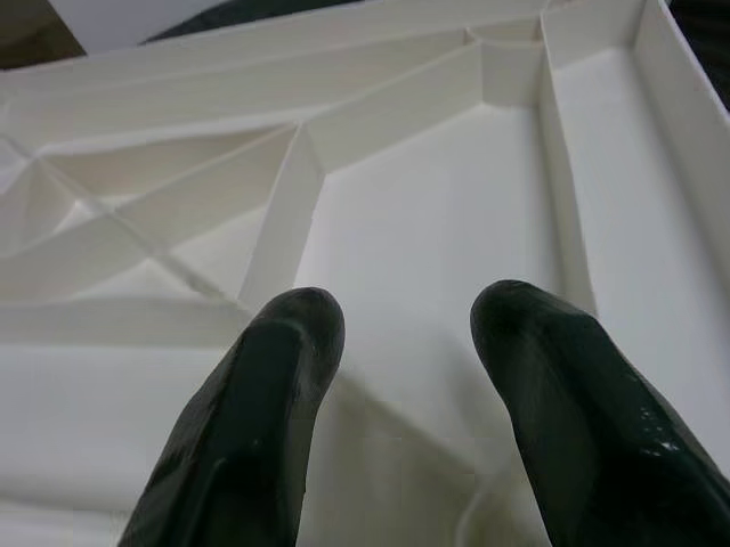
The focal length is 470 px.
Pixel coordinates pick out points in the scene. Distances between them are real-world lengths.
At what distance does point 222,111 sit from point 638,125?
0.185 meters

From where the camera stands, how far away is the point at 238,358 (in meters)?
0.068

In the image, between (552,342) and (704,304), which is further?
(704,304)

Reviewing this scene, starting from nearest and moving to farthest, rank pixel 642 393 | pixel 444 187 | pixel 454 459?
pixel 642 393
pixel 454 459
pixel 444 187

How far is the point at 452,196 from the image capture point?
6.75 inches

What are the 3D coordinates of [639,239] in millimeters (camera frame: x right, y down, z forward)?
(79, -9, 136)

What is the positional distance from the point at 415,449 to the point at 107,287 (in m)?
0.140

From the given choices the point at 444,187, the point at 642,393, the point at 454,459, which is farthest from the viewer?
the point at 444,187

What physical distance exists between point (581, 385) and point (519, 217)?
100 mm

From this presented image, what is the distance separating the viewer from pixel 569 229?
13.6cm

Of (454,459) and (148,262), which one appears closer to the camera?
(454,459)

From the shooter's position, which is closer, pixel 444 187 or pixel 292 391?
pixel 292 391

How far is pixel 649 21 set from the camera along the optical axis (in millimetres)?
184

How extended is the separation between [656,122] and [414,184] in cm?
8.9

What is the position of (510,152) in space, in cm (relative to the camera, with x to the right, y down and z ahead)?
(5.4, -4.5, 17.8)

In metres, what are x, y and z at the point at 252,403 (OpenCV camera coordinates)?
(-0.016, 0.018, 0.061)

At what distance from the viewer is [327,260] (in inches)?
6.91

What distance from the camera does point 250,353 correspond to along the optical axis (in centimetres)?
6.8

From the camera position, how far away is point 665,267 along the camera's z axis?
0.418ft

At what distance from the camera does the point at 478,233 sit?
0.156 meters

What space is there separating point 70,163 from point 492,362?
24.2 cm

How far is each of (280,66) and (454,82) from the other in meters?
0.083

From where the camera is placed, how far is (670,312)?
0.118 meters
